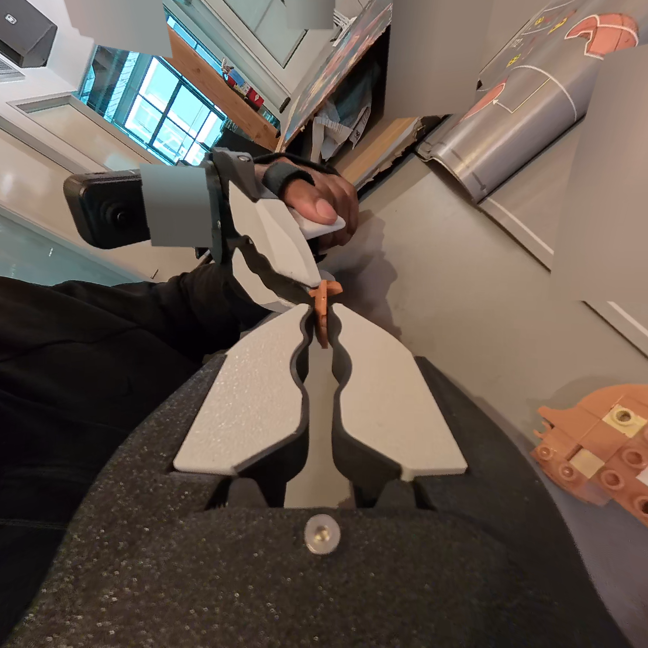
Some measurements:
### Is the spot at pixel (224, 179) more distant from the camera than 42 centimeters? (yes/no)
no

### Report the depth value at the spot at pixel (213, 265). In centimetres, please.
39 centimeters

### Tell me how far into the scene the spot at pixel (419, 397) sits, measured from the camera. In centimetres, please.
8 centimeters

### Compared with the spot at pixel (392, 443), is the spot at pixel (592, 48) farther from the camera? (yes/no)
yes

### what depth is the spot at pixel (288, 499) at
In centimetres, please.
20 centimeters

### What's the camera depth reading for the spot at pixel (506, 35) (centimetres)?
27 centimeters

